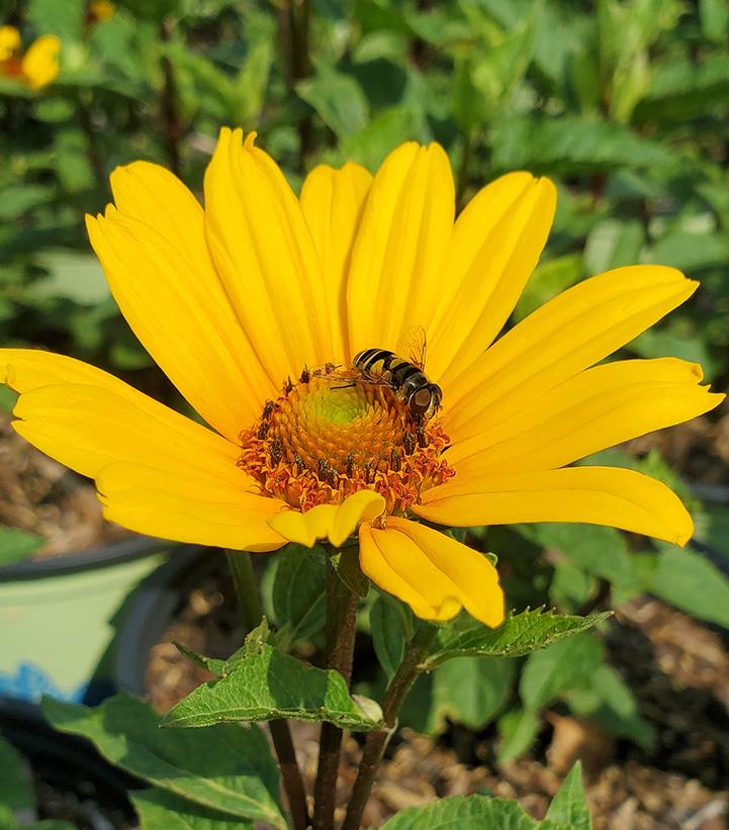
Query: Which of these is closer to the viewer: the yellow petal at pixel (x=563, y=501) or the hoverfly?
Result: That would be the yellow petal.
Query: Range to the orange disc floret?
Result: Estimated at 5.9 inches.
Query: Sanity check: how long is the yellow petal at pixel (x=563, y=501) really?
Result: close to 0.9 inches
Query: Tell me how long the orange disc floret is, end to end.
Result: That's around 0.8 inches.
